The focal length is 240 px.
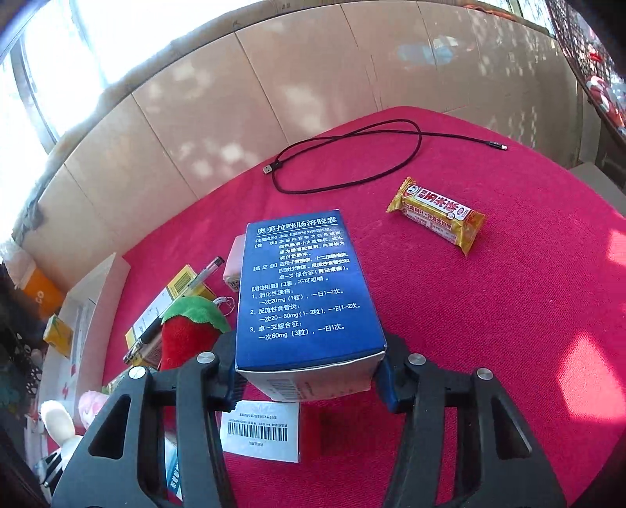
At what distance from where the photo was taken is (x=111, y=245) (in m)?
0.39

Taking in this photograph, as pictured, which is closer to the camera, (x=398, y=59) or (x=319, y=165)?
(x=319, y=165)

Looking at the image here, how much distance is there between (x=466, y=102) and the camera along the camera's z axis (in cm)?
43.6

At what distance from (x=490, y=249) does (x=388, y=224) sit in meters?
0.09

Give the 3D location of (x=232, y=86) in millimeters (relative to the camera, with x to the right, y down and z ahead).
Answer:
(-128, -278, 310)

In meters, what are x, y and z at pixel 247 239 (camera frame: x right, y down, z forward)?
(-0.030, -0.008, 0.115)

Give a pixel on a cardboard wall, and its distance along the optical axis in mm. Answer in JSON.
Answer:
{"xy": [274, 98], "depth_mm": 345}

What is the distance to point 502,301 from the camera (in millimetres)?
118

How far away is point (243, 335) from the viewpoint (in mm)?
79

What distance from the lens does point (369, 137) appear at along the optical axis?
0.33 metres

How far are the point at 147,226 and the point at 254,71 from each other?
352 millimetres

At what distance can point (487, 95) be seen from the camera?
431mm

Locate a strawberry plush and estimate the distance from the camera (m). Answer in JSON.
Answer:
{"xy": [188, 332], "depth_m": 0.149}

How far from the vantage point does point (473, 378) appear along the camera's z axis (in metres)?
0.06

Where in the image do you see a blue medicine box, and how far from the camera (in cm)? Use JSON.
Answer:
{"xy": [305, 297], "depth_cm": 8.9}

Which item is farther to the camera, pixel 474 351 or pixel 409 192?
pixel 409 192

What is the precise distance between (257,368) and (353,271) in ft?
0.17

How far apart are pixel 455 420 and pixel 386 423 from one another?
39mm

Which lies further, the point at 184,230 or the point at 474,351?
the point at 184,230

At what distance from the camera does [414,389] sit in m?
0.07
